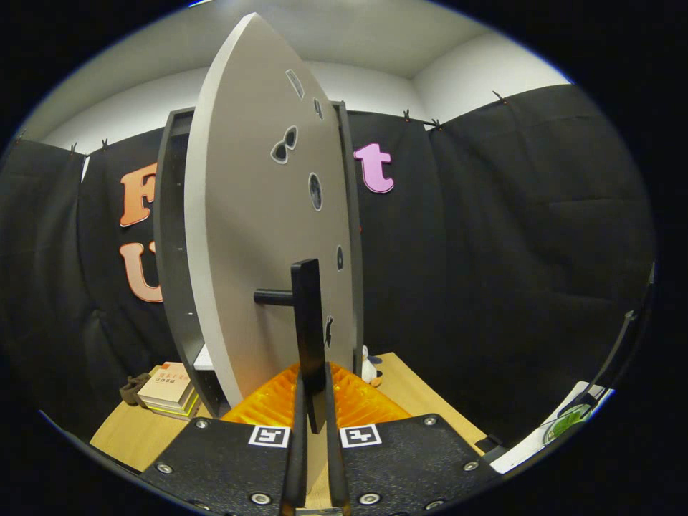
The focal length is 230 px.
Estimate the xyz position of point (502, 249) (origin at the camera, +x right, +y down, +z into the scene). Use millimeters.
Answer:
(619, -44, 764)

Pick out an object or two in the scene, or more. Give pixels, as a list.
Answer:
- small penguin toy (368,367)
- wooden table (125,433)

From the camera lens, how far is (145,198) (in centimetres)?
70.6

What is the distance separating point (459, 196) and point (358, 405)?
41.59 inches

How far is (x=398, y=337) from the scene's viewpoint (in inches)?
39.60

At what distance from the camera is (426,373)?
3.412 feet

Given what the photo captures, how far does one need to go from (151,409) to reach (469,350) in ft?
4.206

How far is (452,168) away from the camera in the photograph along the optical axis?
930 millimetres

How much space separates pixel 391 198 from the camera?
38.73 inches

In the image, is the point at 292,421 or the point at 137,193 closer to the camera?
the point at 292,421

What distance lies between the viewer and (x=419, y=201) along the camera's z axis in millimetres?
1004

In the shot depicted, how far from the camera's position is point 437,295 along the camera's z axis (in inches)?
40.51

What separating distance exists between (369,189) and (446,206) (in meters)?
0.372

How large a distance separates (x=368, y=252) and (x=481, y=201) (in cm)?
54.8

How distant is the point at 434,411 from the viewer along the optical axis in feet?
1.618

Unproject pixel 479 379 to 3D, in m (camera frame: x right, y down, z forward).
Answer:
(0.638, 0.605, 0.788)

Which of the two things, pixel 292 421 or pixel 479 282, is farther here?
pixel 479 282

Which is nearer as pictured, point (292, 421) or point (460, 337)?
point (292, 421)
